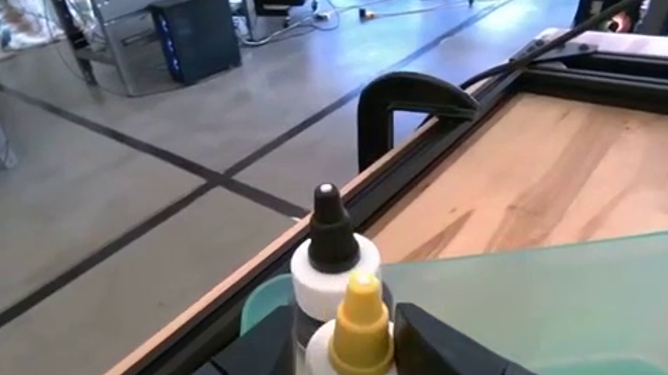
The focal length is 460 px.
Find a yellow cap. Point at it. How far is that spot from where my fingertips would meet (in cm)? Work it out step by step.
Where the fingertips would meet: pixel (349, 328), depth ≈ 11.0 cm
Yellow cap: pixel (356, 371), depth ≈ 9.8 cm
Forward = object depth - fingertip depth = 9.8 - 11.0 = -1.2 cm
Right of the fingertips ≈ 0.1 cm
Down from the fingertips ≈ 0.7 cm
Total distance = √(forward² + right² + down²) = √((-1.2)² + 0.1² + 0.7²) = 1.4 cm
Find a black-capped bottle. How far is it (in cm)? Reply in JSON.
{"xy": [326, 245], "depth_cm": 12.1}
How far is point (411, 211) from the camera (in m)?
0.280
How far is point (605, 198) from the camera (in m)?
0.267
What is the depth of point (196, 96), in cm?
252.9
